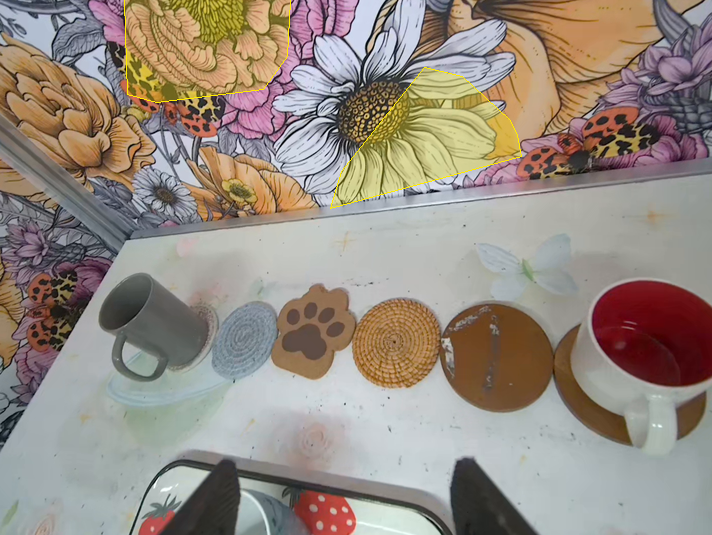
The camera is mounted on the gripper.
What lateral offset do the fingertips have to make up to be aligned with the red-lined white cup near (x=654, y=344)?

27.9 centimeters right, more or less.

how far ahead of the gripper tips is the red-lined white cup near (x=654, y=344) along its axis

18.5 centimeters along the approach axis.

